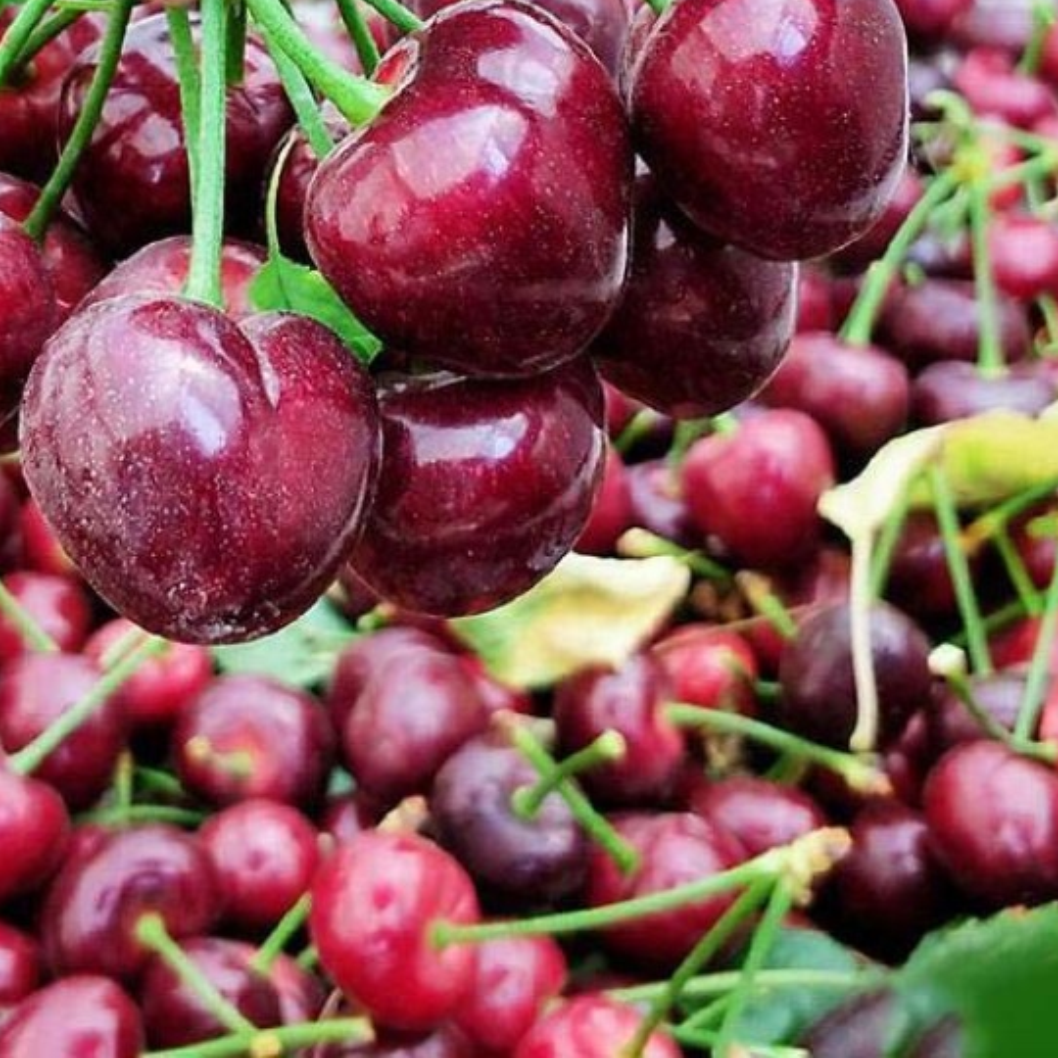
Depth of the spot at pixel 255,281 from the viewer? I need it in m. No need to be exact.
0.21 m.
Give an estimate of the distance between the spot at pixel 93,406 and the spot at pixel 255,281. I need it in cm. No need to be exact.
2 cm.
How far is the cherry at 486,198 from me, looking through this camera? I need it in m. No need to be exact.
0.20 m.
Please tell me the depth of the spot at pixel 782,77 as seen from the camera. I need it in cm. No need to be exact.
20 cm.
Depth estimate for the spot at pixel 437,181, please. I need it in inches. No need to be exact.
8 in.
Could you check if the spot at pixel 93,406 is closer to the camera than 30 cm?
Yes.
